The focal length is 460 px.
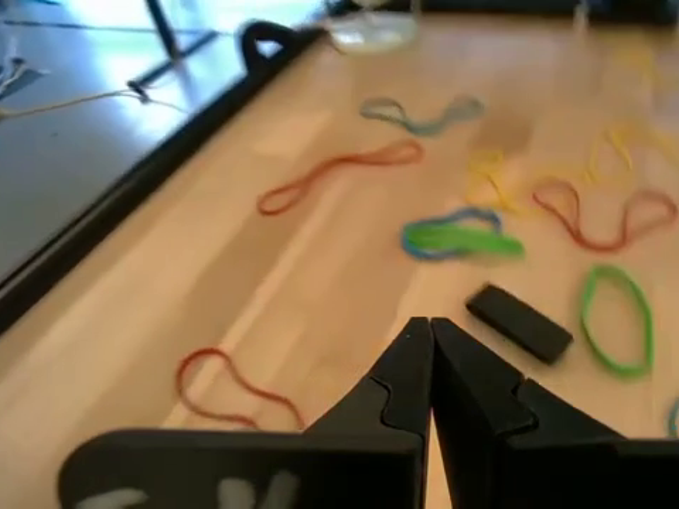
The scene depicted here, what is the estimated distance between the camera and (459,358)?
8.0cm

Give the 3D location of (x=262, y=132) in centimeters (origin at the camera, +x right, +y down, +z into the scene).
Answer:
(-7.4, -11.8, 45.1)

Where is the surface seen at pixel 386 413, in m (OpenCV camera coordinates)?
(0.007, 0.022, 0.062)

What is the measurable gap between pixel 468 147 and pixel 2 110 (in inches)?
129.28

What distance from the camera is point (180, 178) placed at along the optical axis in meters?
0.41

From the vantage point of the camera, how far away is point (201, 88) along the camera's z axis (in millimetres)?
2678

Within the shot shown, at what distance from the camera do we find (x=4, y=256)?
1.81 meters

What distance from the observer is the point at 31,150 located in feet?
7.93

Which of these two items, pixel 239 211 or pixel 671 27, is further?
pixel 671 27

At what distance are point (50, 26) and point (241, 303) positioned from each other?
15.124 feet

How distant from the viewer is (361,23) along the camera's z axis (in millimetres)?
570

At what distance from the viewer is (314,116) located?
18.02 inches

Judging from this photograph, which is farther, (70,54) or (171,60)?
(70,54)

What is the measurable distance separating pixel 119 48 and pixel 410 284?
3694 millimetres

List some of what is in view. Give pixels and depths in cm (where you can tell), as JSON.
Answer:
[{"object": "red band", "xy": [235, 389]}, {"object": "small black block", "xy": [518, 321], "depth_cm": 24.5}]

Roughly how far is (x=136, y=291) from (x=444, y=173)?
0.24 metres

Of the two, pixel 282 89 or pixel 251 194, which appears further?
pixel 282 89

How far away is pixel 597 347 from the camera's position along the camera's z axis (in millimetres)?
235
